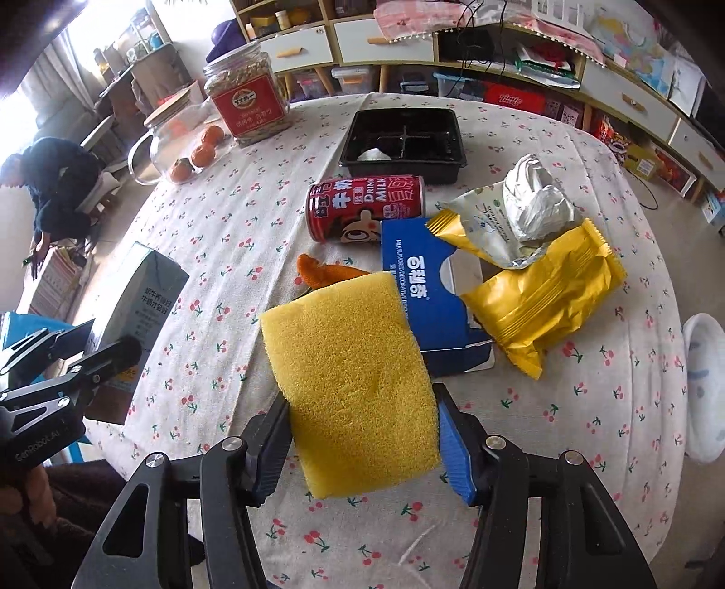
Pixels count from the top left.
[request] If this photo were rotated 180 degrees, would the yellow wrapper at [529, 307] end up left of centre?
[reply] Yes.
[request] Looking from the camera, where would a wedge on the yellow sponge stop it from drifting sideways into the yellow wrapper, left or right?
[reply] Right.
